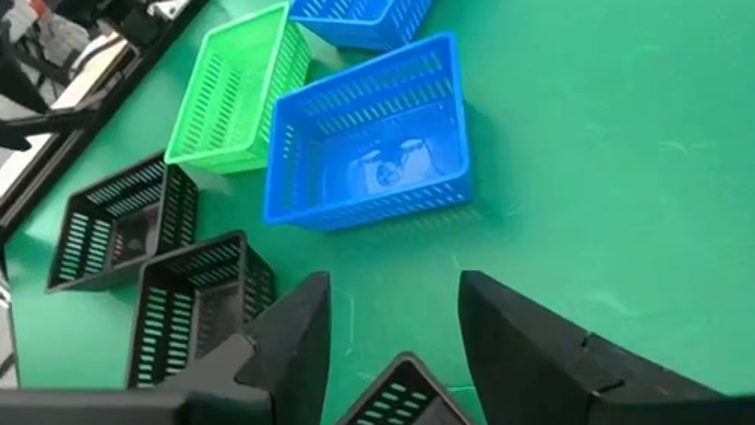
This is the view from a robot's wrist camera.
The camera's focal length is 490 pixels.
You're trying to reach the green basket at (252, 54). Move left or right?
Answer:
Left.
how far is the green basket at (252, 54) off the gripper line vertically in the hand cam
In centimeters, please. Roughly is fine.
Answer:
Up 3 centimetres.
20 centimetres forward along the gripper axis — would that still leave it short of the blue basket at (369, 164)? Yes or no?
Answer:
Yes.
Robot self-check: advance 70 centimetres in gripper direction; still short of the green basket at (252, 54)? Yes or no?
Answer:
No.
